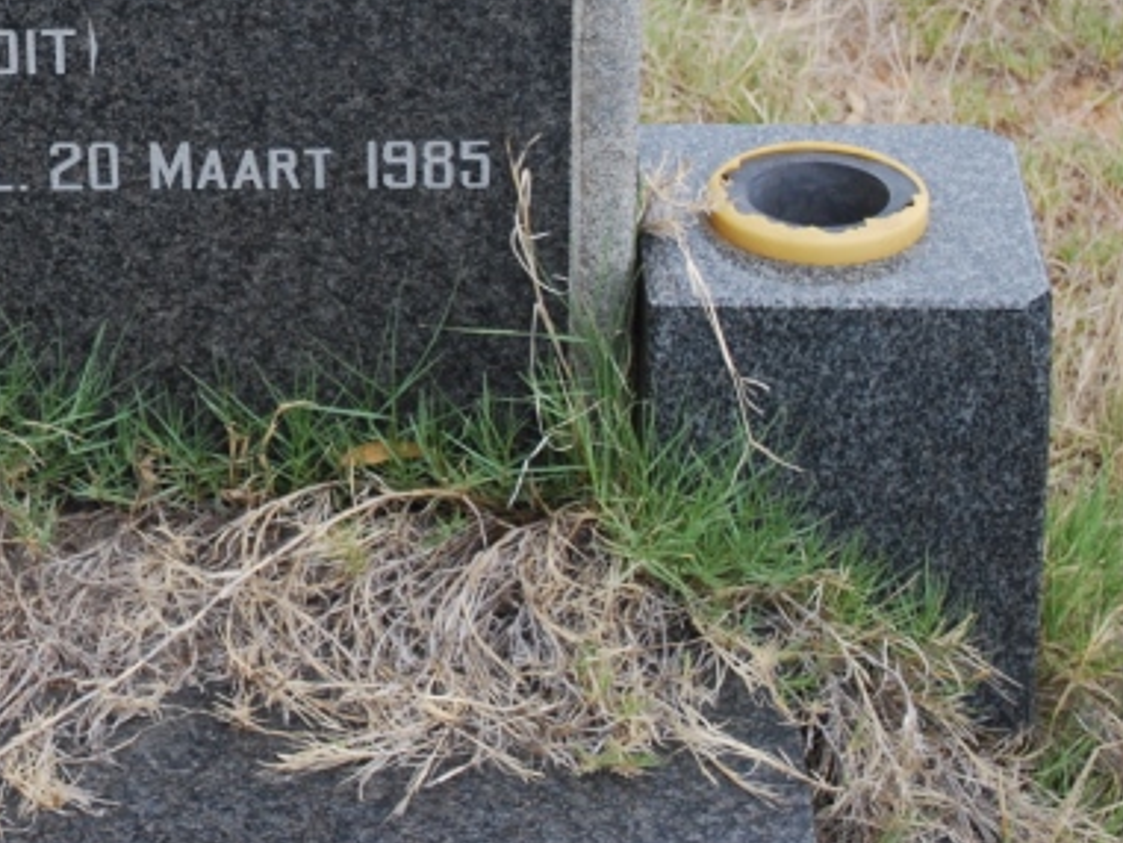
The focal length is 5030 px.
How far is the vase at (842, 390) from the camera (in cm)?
222.3
